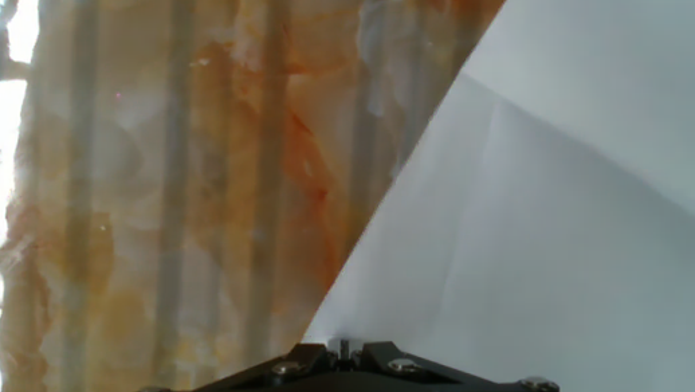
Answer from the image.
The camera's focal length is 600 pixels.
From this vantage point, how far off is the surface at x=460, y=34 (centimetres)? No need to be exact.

25 centimetres or so.

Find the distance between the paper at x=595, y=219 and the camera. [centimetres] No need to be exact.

That's 26 centimetres.

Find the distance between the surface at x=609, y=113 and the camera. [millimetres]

252 millimetres from the camera.

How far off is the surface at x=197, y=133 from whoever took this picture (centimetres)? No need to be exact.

Roughly 26 centimetres from the viewpoint.

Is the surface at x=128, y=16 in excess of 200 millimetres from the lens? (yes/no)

Yes.

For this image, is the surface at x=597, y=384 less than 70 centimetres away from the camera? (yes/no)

Yes.

